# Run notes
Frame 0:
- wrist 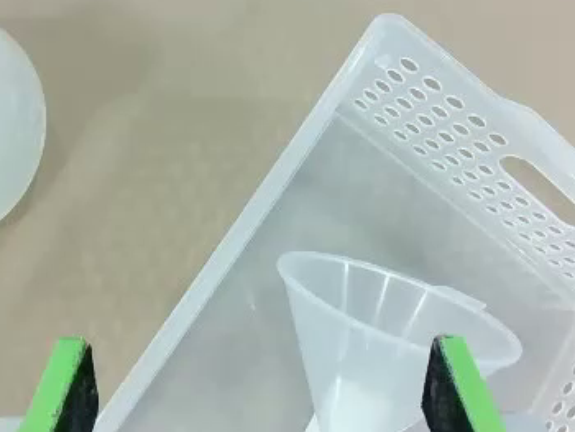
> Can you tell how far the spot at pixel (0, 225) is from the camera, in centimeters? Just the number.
23.8
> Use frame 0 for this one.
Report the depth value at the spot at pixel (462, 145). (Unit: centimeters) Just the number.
25.0
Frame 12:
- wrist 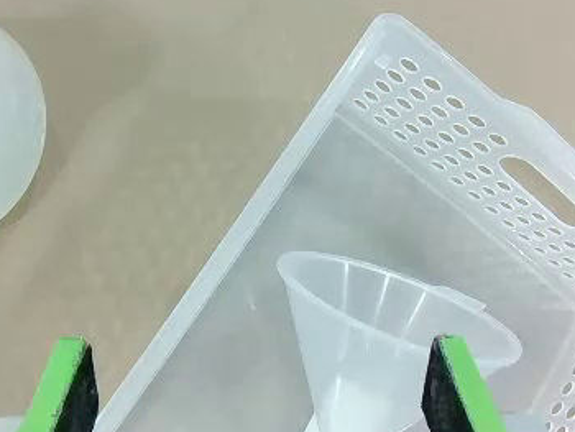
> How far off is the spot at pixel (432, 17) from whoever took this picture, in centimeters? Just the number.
29.7
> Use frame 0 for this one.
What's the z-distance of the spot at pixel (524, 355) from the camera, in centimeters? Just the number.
29.6
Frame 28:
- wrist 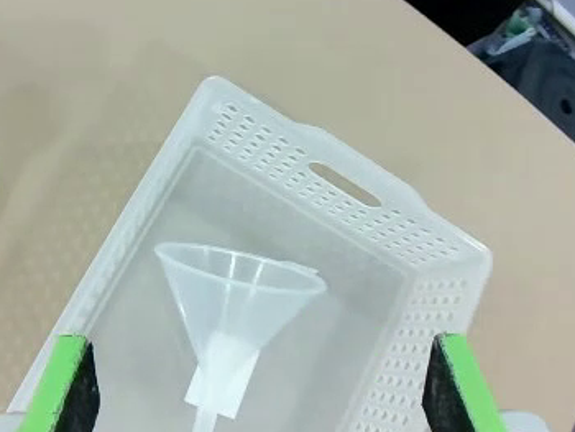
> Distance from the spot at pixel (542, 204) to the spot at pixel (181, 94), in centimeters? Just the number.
31.6
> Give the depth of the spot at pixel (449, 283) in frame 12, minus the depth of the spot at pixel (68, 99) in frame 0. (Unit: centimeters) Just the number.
3.9
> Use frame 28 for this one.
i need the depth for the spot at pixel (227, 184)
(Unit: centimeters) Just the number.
39.7
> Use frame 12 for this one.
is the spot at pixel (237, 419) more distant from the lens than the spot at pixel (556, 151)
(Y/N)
Y
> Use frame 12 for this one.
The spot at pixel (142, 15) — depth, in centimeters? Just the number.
26.0
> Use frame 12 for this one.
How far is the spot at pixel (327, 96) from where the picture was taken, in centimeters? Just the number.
20.4
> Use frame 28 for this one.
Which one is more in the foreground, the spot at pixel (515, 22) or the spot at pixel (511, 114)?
spot at pixel (511, 114)
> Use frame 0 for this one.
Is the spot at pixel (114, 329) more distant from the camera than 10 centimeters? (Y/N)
Y
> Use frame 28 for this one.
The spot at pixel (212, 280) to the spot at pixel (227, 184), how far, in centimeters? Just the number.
6.5
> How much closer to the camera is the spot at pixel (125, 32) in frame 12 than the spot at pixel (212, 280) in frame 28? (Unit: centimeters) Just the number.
12.3
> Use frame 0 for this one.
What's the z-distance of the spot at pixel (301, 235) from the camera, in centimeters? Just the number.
27.1
